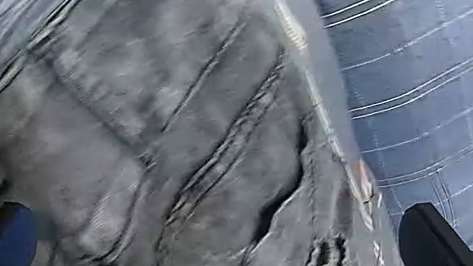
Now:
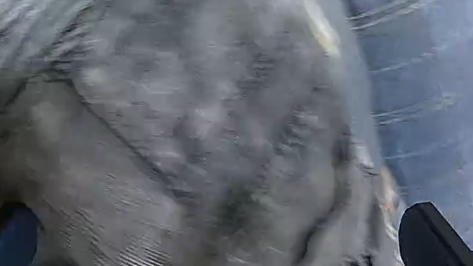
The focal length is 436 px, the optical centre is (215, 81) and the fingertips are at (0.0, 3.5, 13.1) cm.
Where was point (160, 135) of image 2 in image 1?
[126, 109]
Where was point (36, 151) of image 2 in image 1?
[20, 120]
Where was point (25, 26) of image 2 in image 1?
[12, 18]
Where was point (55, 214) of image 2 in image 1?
[36, 175]
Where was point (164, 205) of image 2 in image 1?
[130, 170]
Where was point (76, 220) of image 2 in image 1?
[53, 181]
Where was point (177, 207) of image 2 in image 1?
[142, 173]
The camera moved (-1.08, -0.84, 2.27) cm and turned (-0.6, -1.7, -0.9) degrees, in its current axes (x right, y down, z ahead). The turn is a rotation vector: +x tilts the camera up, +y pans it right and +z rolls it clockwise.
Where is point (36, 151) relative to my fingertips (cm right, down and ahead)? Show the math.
Same point in image 1: (20, 120)
Lens distortion: noticeable, but triangulation still works here
With the camera's turn undone = (20, 120) rotated by (0.6, 1.7, 0.9) degrees = (35, 112)
Parallax in y = 112 - 151 = -39 px
Pixels from centre = 112 - 81 = 31 px
Depth = (focal length × move down - pixels from centre × move ahead) / parallax = (436 × (-0.84) - 31 × 2.27) / (-39) = (-366.24 - 70.37) / (-39) = -436.61 / (-39) = 11.2 cm
Right of the camera ≈ -4.9 cm
Down from the camera ≈ 1.9 cm
From the fingertips = (right, down, depth) - fingertips = (-4.9, 1.9, 11.2) - (0.0, 3.5, 13.1) = (-4.9, -1.6, -1.9) cm
Is that point where the fingertips would close? no
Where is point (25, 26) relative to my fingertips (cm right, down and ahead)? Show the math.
Same point in image 1: (12, 18)
Lens distortion: too large to triangulate
Depth by eye ≈ 12.4 cm
Right of the camera ≈ -5.8 cm
Down from the camera ≈ -1.7 cm
From the fingertips = (right, down, depth) - fingertips = (-5.8, -1.7, 12.4) - (0.0, 3.5, 13.1) = (-5.8, -5.2, -0.7) cm
Is that point where the fingertips would close? no
